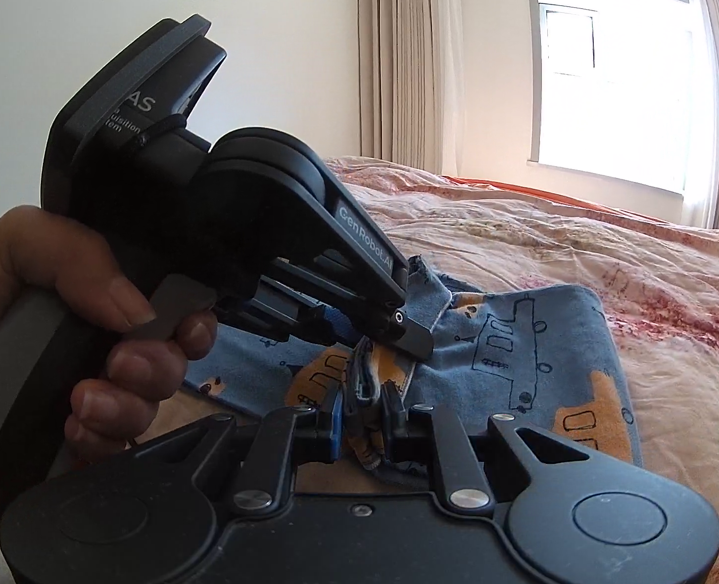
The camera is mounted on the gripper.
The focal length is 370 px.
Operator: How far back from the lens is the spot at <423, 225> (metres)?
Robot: 0.426 metres, roughly.
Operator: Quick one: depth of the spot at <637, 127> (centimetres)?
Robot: About 231.8 centimetres.
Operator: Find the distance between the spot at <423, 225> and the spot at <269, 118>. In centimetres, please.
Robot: Around 185.7 centimetres.
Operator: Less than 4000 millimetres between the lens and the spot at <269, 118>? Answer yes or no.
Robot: Yes
